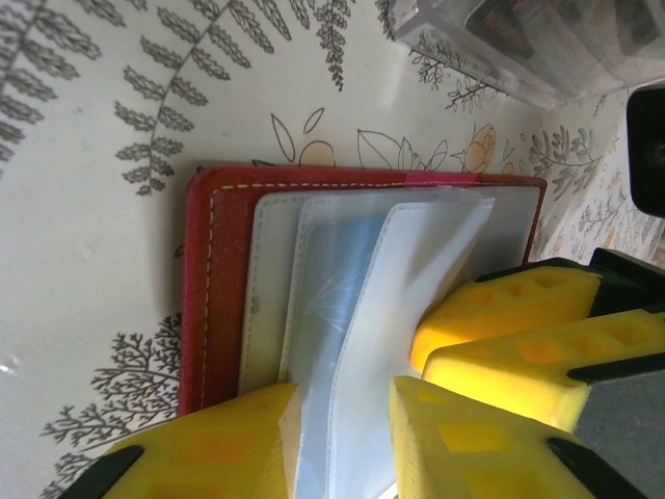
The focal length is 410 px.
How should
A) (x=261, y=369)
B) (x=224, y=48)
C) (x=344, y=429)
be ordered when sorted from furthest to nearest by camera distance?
(x=344, y=429) → (x=261, y=369) → (x=224, y=48)

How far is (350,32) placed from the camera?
84 mm

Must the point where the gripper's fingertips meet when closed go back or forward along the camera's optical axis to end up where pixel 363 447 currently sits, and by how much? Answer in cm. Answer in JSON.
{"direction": "forward", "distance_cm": 3.8}

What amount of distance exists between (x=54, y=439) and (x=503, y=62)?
0.139 m

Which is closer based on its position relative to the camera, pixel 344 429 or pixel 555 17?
pixel 555 17

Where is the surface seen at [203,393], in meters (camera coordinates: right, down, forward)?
(-0.026, 0.028, 0.080)

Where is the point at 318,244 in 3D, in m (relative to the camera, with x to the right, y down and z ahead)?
(-0.004, -0.001, 0.087)

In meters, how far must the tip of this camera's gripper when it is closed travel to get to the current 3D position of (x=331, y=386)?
0.015

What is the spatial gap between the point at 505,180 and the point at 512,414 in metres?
0.102

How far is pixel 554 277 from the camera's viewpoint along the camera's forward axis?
0.140 metres

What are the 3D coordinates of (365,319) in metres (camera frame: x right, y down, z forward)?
(0.008, 0.019, 0.108)

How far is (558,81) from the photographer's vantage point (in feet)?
0.441

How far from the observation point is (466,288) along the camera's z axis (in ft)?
0.476

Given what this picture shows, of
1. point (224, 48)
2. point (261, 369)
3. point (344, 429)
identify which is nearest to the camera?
point (224, 48)

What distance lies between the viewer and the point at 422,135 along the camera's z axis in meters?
0.112

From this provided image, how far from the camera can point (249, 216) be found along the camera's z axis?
0.244 ft

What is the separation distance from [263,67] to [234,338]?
0.052m

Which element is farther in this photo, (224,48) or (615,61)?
(615,61)

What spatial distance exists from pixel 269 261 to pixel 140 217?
0.025 metres

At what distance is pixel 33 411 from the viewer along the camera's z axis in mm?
64

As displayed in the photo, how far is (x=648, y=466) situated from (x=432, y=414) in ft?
0.220

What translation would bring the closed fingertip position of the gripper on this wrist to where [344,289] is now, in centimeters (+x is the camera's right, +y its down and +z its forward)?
(0.0, -2.5, 0.4)

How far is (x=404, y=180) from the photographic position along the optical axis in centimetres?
10.7

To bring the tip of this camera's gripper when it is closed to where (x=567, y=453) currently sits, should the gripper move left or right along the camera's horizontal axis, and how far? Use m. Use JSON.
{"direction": "right", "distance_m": 0.032}

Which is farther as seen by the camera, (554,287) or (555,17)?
(554,287)

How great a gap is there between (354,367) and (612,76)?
0.420 feet

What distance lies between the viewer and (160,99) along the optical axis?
2.48 inches
